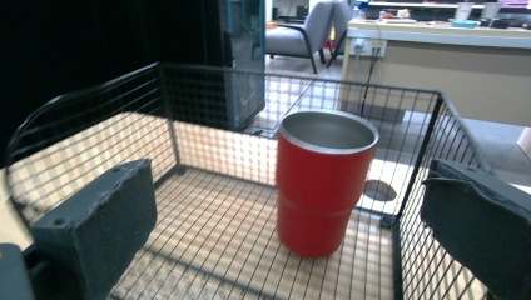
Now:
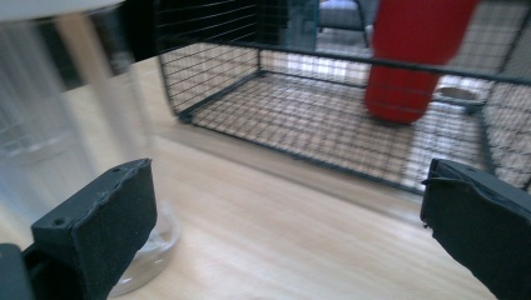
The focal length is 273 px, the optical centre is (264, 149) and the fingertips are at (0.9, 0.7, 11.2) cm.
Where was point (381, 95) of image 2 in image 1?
[292, 237]
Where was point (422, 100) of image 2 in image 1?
[333, 241]
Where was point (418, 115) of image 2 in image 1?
[333, 250]
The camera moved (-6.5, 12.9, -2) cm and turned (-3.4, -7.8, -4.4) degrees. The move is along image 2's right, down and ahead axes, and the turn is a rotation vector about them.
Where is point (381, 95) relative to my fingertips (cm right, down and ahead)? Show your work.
Same point in image 1: (292, 237)
Lens distortion: small
With the camera's turn undone = (292, 237) rotated by (3.4, 7.8, 4.4) degrees = (323, 224)
Disparity in y = 224 - 95 = 129 px
Pixels from centre = 224 - 149 = 75 px
Depth = (focal length * move down - pixels from centre * move ahead) / disparity = (273 * 12.9 - 75 * (-2)) / 129 = (3521.7 - (-150)) / 129 = 3671.7 / 129 = 28.5 cm
Right of the camera = (x - centre x) * depth / focal length = (381 - 264) * 28.5 / 273 = 12.2 cm
Down from the camera = (y - centre y) * depth / focal length = (95 - 149) * 28.5 / 273 = -5.6 cm
From the fingertips = (right, down, depth) - fingertips = (12.2, -5.6, 28.5) - (0.9, 0.7, 11.2) = (11.3, -6.3, 17.3) cm
Is that point where the fingertips would close? no
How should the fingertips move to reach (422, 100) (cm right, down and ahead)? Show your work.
Same point in image 1: (333, 241)
Lens distortion: small
With the camera's turn undone = (333, 241) rotated by (3.4, 7.8, 4.4) degrees = (365, 233)
Disparity in y = 233 - 100 = 133 px
Pixels from centre = 233 - 149 = 84 px
Depth = (focal length * move down - pixels from centre * move ahead) / disparity = (273 * 12.9 - 84 * (-2)) / 133 = (3521.7 - (-168)) / 133 = 3689.7 / 133 = 27.7 cm
Right of the camera = (x - centre x) * depth / focal length = (422 - 264) * 27.7 / 273 = 16.0 cm
Down from the camera = (y - centre y) * depth / focal length = (100 - 149) * 27.7 / 273 = -5.0 cm
From the fingertips = (right, down, depth) - fingertips = (16.0, -5.0, 27.7) - (0.9, 0.7, 11.2) = (15.1, -5.7, 16.5) cm
Is that point where the fingertips would close? no
